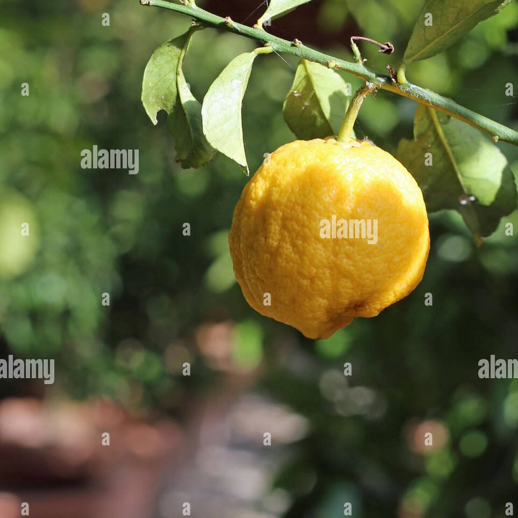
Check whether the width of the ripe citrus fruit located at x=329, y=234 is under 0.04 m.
No
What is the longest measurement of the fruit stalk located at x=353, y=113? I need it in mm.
~22 mm
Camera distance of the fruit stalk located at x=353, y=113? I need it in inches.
~13.7 in
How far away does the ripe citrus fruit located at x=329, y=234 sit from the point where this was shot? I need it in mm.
~333 mm
